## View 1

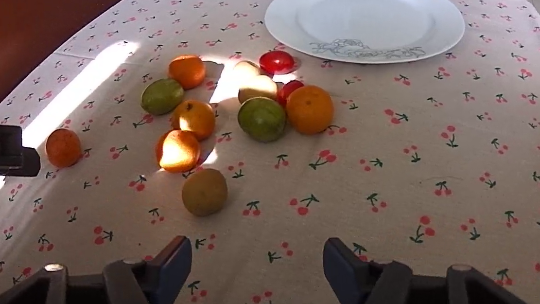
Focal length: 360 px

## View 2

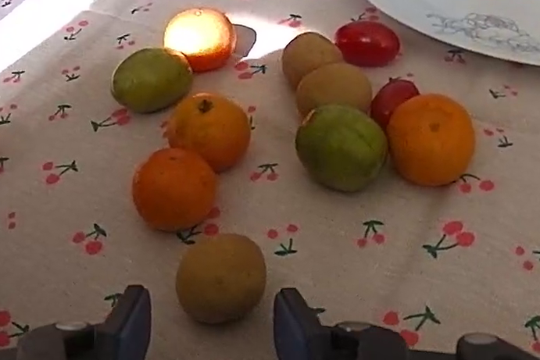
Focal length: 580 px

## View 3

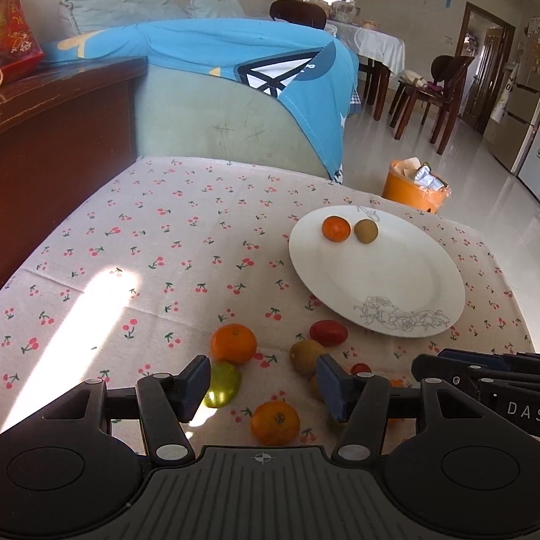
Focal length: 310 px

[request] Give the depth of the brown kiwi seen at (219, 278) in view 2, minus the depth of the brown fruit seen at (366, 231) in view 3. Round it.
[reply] -7 in.
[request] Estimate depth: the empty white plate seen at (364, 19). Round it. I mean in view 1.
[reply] 14 in.
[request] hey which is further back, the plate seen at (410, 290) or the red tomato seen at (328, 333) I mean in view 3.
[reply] The plate.
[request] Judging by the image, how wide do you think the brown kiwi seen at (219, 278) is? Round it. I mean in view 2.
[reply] 1 in.
